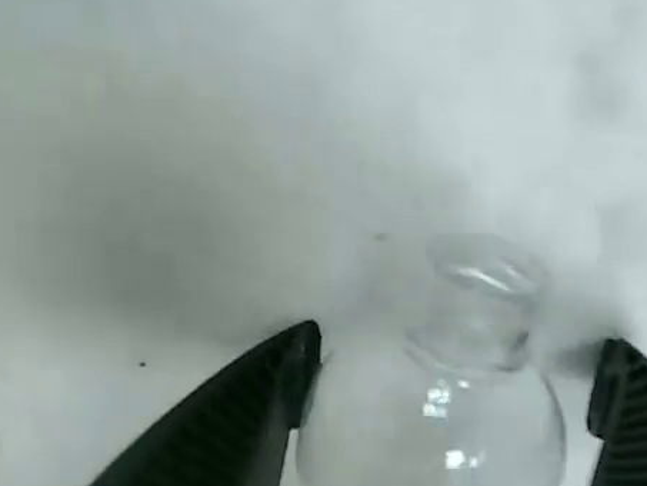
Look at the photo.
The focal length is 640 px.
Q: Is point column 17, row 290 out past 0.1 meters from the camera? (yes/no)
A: yes
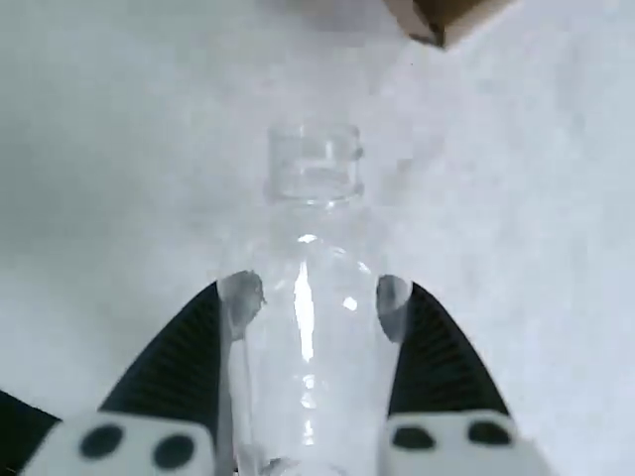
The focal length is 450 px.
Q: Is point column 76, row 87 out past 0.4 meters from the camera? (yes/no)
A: no
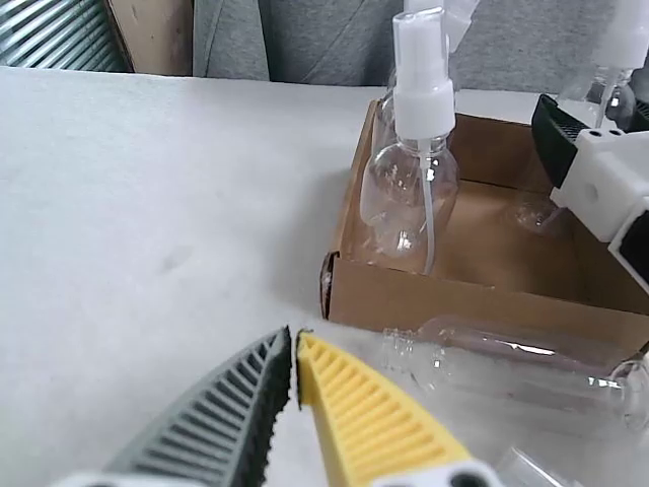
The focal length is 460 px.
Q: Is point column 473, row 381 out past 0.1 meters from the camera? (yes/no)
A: yes
